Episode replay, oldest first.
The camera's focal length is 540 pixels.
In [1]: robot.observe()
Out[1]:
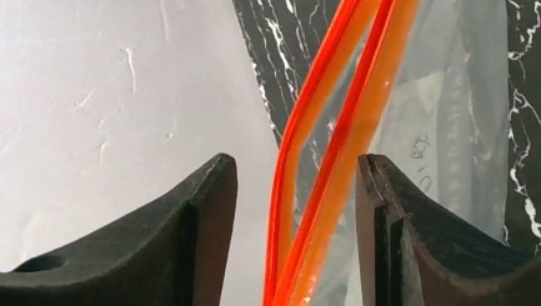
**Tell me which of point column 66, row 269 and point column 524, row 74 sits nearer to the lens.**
point column 66, row 269

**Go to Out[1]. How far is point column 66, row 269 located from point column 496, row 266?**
5.5 cm

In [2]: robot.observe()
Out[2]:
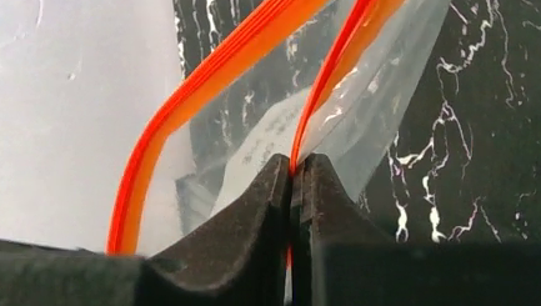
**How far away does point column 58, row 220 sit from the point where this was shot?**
70.4 cm

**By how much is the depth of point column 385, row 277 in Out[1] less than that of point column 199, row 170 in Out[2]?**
64.8 cm

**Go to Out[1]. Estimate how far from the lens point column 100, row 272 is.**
6.9 cm

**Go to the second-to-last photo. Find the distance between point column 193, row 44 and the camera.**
71.2 cm

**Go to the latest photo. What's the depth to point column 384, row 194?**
42.7 cm

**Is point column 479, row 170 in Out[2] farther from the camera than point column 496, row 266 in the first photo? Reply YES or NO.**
YES

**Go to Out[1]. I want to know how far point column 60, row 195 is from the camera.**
67.2 cm

